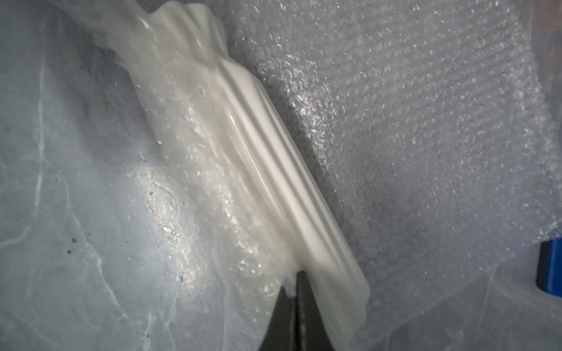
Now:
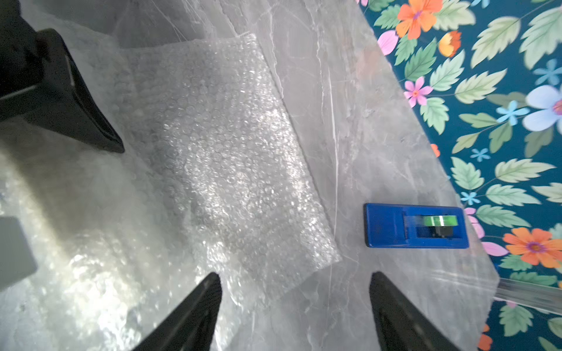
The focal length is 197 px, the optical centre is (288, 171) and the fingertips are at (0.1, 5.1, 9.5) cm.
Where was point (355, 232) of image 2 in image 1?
[524, 266]
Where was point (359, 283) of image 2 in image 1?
[517, 333]
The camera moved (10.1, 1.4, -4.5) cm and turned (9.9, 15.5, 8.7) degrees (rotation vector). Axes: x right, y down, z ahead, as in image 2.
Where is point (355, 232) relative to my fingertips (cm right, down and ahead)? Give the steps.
In image 1: (524, 266)
Lens distortion: small
With the camera's turn undone = (524, 266) rotated by (-9.9, -15.5, -8.7) degrees = (446, 254)
Shift in x = 446 - 355 = 91 px
Pixels from centre = 446 - 288 = 158 px
Depth = (focal length · move right - pixels from centre · move ahead) / shift = (197 · 10.1 - 158 · (-4.5)) / 91 = (1989.7 - (-711)) / 91 = 2700.7 / 91 = 29.7 cm
Right of the camera ≈ 10.1 cm
Down from the camera ≈ 8.6 cm
Offset = (right, down, depth) - fingertips = (10.1, 8.6, 29.7) - (0.1, 5.1, 9.5) = (10.0, 3.5, 20.2) cm
Between the fingers? no
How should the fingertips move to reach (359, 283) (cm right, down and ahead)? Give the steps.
In image 1: (517, 333)
Lens distortion: small
With the camera's turn undone = (517, 333) rotated by (-9.9, -15.5, -8.7) degrees = (459, 316)
Shift in x = 459 - 359 = 100 px
Pixels from centre = 459 - 288 = 171 px
Depth = (focal length · move right - pixels from centre · move ahead) / shift = (197 · 10.1 - 171 · (-4.5)) / 100 = (1989.7 - (-769.5)) / 100 = 2759.2 / 100 = 27.6 cm
Right of the camera ≈ 10.0 cm
Down from the camera ≈ 14.7 cm
Offset = (right, down, depth) - fingertips = (10.0, 14.7, 27.6) - (0.1, 5.1, 9.5) = (9.9, 9.6, 18.1) cm
Between the fingers? no
